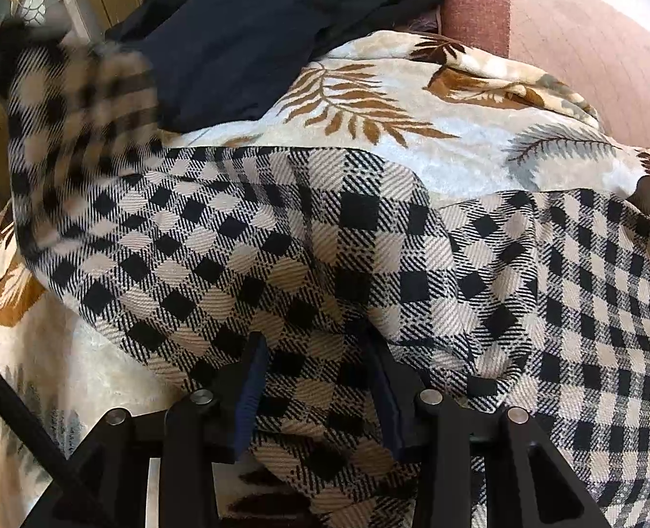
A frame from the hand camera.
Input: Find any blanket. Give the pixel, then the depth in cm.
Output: (417,157), 18.6 centimetres
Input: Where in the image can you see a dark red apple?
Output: not found
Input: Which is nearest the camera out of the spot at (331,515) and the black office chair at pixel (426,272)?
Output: not visible
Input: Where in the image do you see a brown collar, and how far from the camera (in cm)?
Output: not visible
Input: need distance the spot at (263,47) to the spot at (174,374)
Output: 26.7 centimetres
